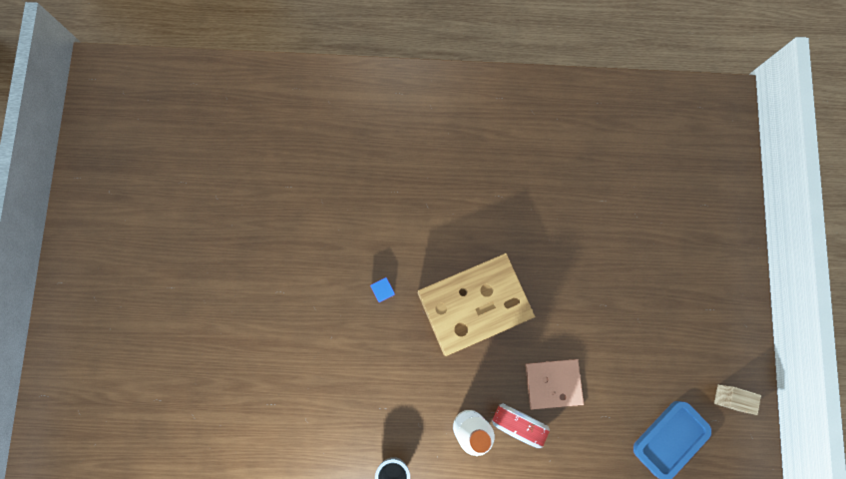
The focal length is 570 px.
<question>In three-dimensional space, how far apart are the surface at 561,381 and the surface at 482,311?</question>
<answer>Approximately 17.7 cm.</answer>
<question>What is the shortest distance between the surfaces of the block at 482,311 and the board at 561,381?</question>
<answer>Approximately 6.5 cm.</answer>
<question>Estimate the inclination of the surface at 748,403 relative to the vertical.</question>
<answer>Approximately 90 degrees.</answer>
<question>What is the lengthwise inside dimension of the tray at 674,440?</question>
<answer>Approximately 10.1 cm.</answer>
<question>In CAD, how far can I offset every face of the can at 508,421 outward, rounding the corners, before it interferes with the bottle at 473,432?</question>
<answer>Approximately 0.9 cm.</answer>
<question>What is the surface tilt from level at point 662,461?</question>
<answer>Approximately 1 degree.</answer>
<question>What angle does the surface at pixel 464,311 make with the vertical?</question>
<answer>Approximately 90 degrees.</answer>
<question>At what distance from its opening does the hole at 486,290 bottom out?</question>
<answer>Approximately 0.7 cm.</answer>
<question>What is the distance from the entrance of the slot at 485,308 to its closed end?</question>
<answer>Approximately 0.5 cm.</answer>
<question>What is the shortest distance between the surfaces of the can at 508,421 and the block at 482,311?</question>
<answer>Approximately 10.2 cm.</answer>
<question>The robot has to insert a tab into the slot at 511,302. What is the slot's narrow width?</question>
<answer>Approximately 1.3 cm.</answer>
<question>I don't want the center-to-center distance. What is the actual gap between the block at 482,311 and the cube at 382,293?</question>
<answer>Approximately 3.9 cm.</answer>
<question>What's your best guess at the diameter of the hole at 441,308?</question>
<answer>Approximately 1.9 cm.</answer>
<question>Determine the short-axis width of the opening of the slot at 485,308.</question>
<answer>Approximately 1.2 cm.</answer>
